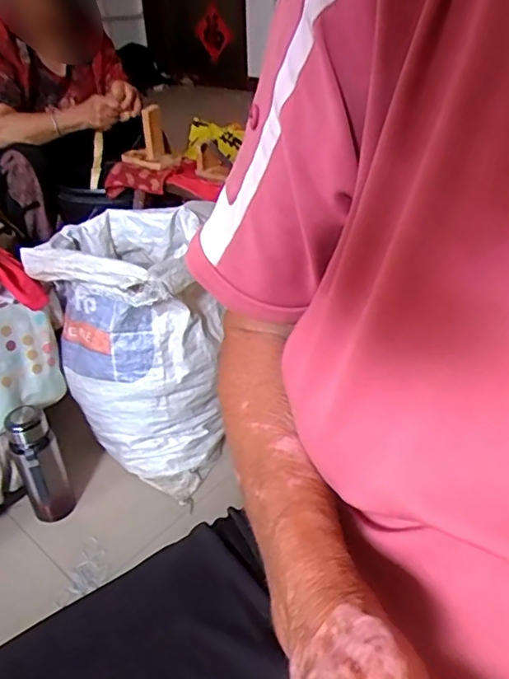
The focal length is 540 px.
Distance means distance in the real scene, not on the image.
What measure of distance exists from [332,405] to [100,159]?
133.5 cm

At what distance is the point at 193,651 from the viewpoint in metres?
0.320

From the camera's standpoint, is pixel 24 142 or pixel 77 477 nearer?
pixel 77 477

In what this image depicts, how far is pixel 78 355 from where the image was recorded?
960mm

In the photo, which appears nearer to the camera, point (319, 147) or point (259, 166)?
point (319, 147)

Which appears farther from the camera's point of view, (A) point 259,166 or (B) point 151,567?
(B) point 151,567

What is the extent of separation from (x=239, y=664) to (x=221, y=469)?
759mm

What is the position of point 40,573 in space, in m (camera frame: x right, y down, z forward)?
(-0.355, 0.388, 0.905)

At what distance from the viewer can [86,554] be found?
924 millimetres

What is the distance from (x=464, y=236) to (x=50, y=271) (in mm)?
779

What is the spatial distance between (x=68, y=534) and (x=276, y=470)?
2.641 ft

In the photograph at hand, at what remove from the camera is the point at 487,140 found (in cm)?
19.9

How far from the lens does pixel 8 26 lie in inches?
48.96

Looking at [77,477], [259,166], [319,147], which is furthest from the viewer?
[77,477]

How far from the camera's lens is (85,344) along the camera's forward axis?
944 millimetres

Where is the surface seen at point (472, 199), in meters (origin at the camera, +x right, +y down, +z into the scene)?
(0.082, -0.053, 0.206)

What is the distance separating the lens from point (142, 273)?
0.813 meters

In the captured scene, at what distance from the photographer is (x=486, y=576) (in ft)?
0.821

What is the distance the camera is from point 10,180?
4.642ft

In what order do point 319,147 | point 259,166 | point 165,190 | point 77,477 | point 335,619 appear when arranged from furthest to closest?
point 165,190 → point 77,477 → point 259,166 → point 319,147 → point 335,619

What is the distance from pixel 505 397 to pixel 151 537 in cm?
86.0

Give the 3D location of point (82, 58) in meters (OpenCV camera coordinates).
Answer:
(-0.528, -0.862, 1.674)

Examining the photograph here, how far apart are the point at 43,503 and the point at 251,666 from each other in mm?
718
